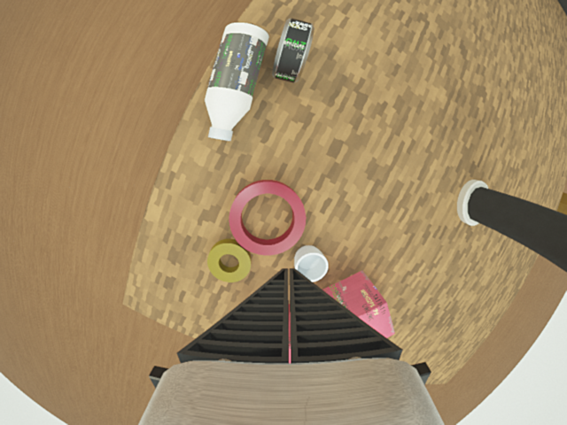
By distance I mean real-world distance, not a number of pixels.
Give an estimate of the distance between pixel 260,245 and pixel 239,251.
About 3 cm.
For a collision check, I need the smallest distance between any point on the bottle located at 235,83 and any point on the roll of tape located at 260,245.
About 7 cm.
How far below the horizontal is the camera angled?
About 74 deg.
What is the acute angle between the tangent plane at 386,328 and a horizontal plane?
About 0 deg.
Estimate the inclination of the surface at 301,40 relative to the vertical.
About 87 deg.
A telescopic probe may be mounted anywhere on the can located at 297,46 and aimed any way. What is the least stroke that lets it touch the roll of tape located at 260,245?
About 14 cm.
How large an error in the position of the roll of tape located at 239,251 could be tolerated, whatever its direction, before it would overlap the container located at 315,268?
About 7 cm.
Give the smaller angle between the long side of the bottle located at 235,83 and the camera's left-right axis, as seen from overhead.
About 77 deg.
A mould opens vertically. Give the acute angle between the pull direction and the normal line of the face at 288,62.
About 45 deg.
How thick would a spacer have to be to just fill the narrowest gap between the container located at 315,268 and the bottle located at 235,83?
About 19 cm.
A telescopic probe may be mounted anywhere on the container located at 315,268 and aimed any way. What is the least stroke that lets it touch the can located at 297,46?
About 23 cm.
